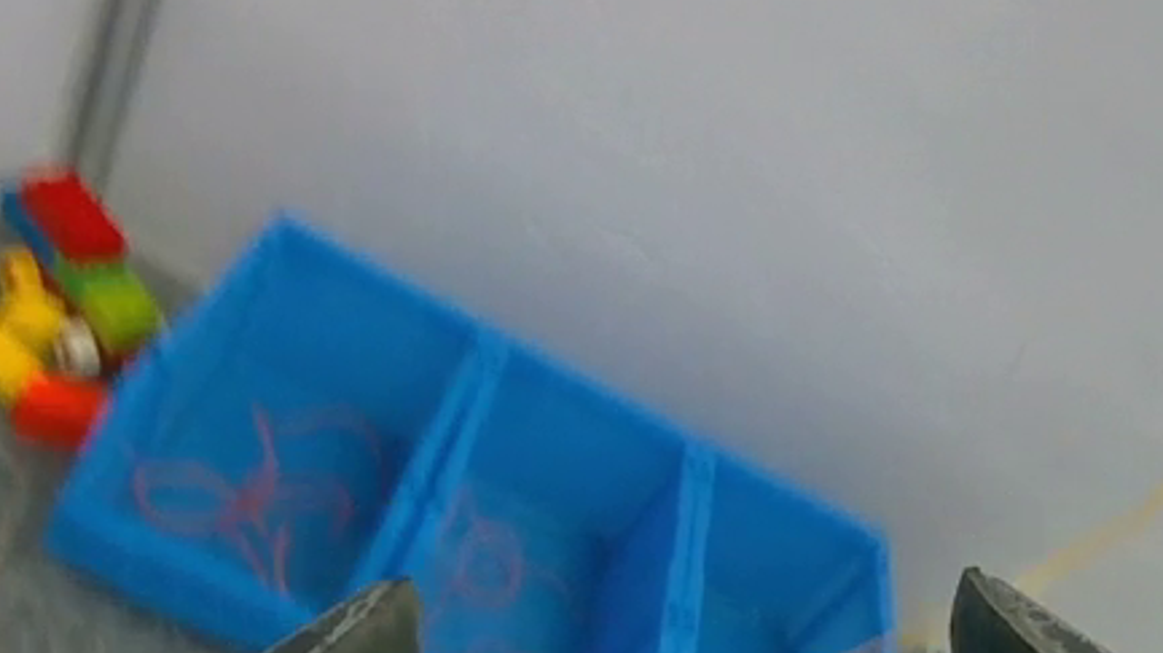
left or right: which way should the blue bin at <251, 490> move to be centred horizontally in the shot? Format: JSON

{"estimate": "right"}

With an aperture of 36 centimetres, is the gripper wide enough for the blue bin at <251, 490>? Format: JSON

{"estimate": true}

